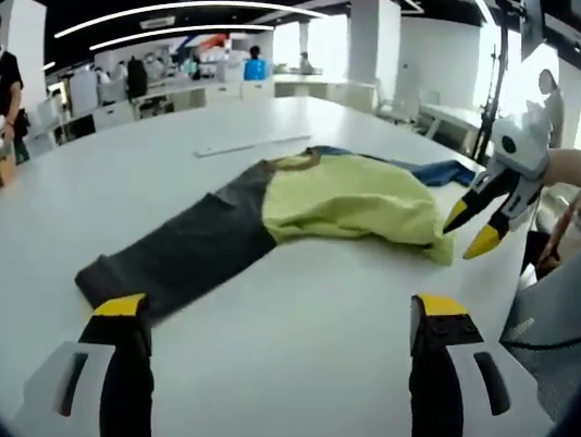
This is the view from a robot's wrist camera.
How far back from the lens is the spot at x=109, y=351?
13.8 cm

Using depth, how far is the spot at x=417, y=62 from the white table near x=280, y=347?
496.7 cm

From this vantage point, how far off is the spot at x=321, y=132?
61.9 cm

